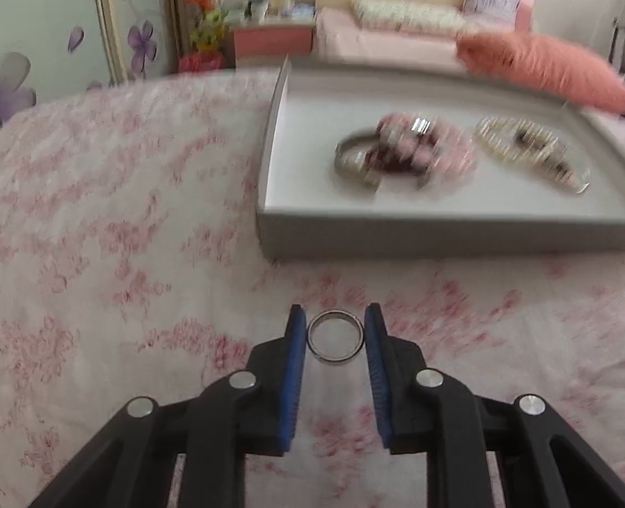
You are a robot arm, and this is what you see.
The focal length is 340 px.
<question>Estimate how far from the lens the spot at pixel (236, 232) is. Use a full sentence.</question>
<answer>Seen from the camera, the spot at pixel (236, 232) lies at a depth of 18.9 centimeters.</answer>
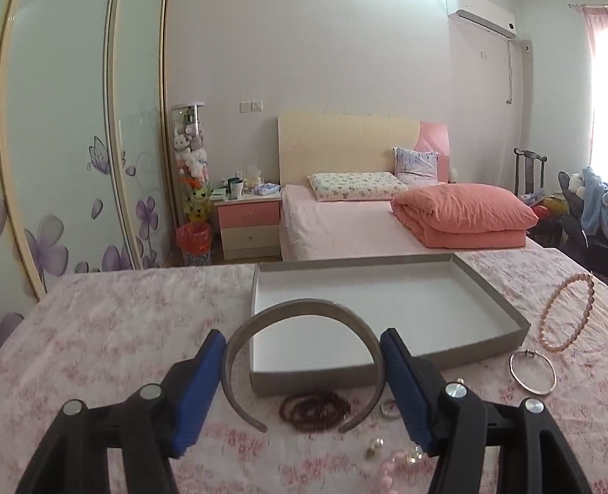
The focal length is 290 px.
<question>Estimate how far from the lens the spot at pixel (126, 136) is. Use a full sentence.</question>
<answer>Seen from the camera, the spot at pixel (126, 136) lies at a depth of 134.9 centimeters.</answer>
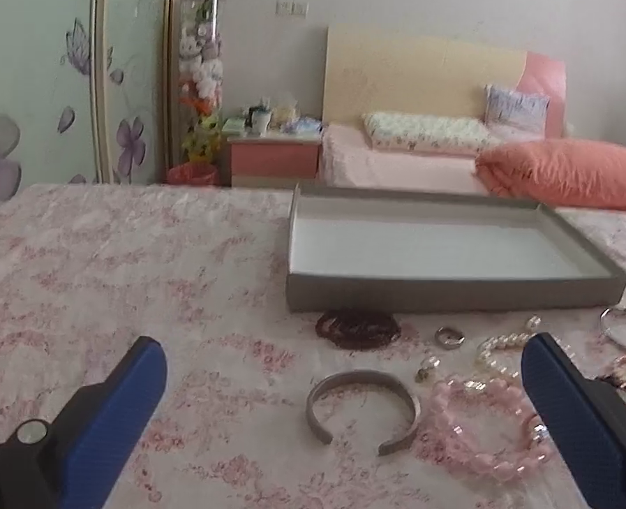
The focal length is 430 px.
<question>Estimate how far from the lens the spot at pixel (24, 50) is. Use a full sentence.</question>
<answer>Seen from the camera, the spot at pixel (24, 50) lies at a depth of 91.0 centimeters.</answer>
